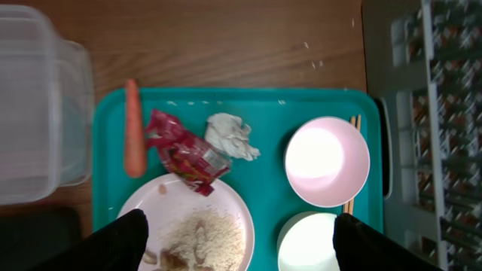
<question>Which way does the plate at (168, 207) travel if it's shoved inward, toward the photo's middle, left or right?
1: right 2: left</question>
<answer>1</answer>
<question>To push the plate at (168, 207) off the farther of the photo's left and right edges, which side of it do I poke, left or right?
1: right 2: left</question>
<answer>2</answer>
